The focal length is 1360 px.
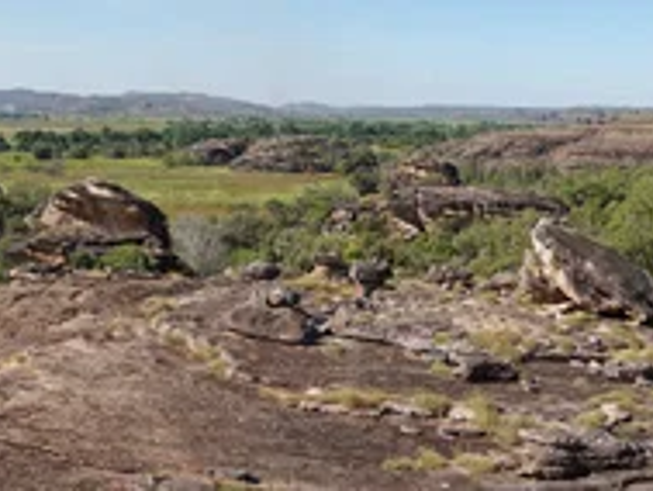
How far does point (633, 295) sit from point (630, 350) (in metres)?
4.85

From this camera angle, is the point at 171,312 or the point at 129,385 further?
the point at 171,312

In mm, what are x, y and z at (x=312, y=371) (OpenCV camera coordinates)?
(-343, 3122, 33750)

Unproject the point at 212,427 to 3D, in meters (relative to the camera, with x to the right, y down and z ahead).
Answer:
(-2.35, 3.73, 28.07)

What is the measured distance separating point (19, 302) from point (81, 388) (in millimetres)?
14202

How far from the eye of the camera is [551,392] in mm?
32868

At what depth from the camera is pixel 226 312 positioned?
3907 cm

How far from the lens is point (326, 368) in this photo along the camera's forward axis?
34.2m

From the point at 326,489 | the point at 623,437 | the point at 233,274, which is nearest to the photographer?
the point at 326,489

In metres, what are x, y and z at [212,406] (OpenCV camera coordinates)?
(-2.48, 3.50, 29.71)

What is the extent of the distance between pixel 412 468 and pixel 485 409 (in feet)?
12.7

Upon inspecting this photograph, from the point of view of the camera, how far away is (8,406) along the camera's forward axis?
28.0 meters

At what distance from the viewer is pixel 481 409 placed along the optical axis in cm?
2946

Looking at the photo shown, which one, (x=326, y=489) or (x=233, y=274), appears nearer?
(x=326, y=489)

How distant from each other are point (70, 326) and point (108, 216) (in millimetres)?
40869

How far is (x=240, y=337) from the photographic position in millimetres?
36597

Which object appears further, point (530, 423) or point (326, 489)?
point (530, 423)

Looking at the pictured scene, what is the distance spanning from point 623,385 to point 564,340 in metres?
4.18

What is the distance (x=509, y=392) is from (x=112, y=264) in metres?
40.2

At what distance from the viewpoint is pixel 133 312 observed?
4079 cm

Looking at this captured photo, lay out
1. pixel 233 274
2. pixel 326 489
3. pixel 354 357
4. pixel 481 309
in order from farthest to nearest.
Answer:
pixel 233 274
pixel 481 309
pixel 354 357
pixel 326 489

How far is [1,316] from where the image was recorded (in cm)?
4114

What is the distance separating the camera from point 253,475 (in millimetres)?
24017
